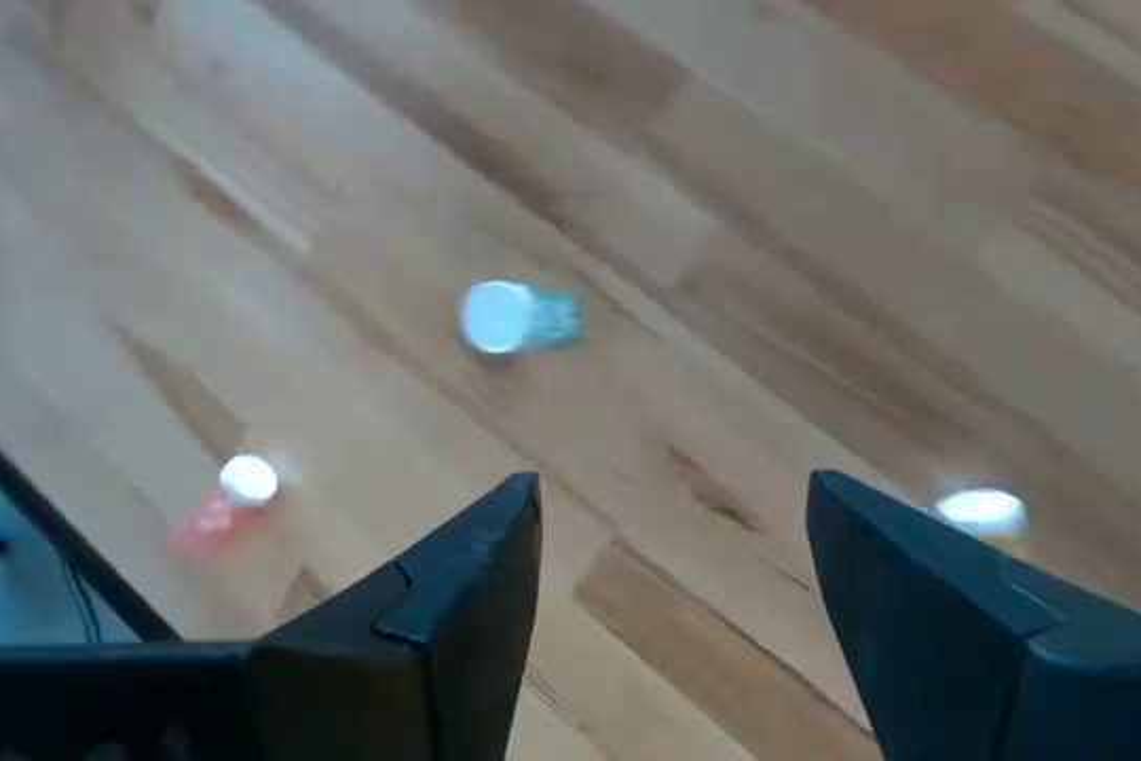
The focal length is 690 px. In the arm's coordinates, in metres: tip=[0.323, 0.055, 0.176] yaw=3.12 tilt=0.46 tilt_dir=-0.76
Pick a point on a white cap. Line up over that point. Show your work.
White cap: pixel (248, 478)
Spot straight below the gripper: (799, 402)
Gap right in the image ≈ -0.268 m
Gap up in the image ≈ -0.044 m
Image right, in the arm's axes = (cos(yaw), sin(yaw)) = (cos(3.12), sin(3.12)) = (-1.000, 0.022)
Image up, in the arm's axes = (-sin(yaw), cos(yaw)) = (-0.022, -1.000)
Move = gap right × image right + gap up × image up = -0.268 × (-1.000, 0.022) + (-0.044) × (-0.022, -1.000) = (0.269, 0.038) m
Goal = tip + move = (0.323, 0.055) + (0.269, 0.038) = (0.592, 0.093) m
Distance to move = √(0.269² + 0.038²) = 0.272 m
Lined up to begin with (within 0.02 m)? 0.272 ≥ 0.02, so no
